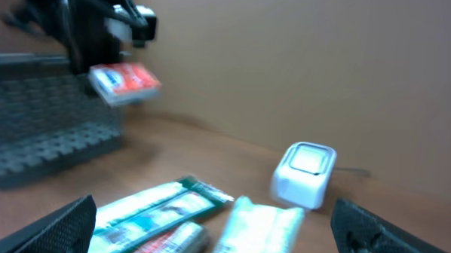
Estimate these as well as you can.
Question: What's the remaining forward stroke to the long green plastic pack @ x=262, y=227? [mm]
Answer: 128

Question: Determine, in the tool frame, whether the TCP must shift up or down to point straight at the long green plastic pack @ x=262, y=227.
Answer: down

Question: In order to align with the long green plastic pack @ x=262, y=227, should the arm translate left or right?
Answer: right

